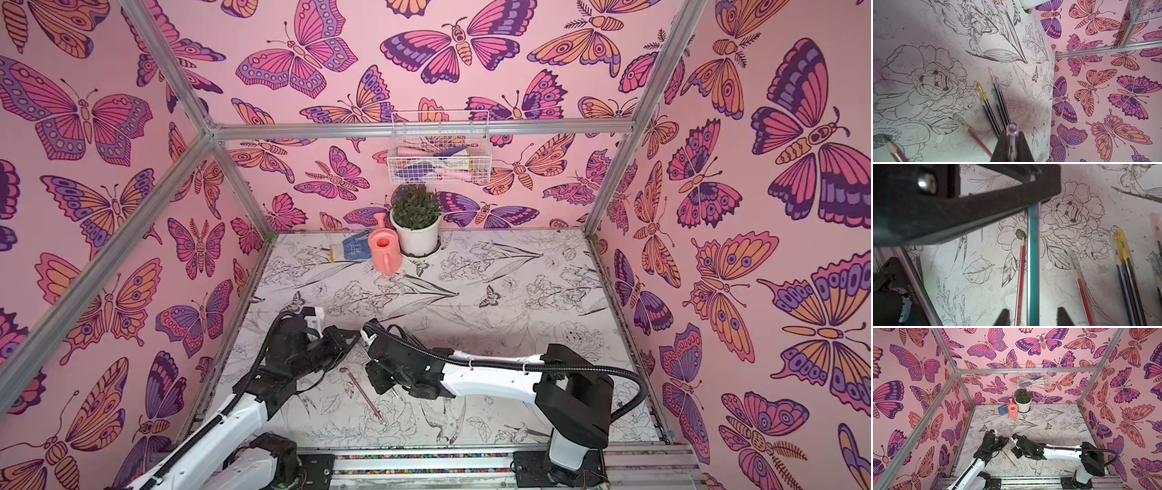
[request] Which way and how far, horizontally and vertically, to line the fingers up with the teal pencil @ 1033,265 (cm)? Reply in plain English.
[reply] The in-plane displacement between the gripper axis and the teal pencil @ 1033,265 amounts to 0.0 centimeters left and 2.8 centimeters up.
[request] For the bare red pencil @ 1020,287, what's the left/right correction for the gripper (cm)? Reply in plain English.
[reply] Centering the tool tip on the bare red pencil @ 1020,287 calls for a sideways translation of 1.9 centimeters left.
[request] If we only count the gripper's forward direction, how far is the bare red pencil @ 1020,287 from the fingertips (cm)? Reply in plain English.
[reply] Along the gripper's pointing direction, the bare red pencil @ 1020,287 lies ahead of the fingertips by 9.0 centimeters.
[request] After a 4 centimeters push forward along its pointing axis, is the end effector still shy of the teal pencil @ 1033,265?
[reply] No.
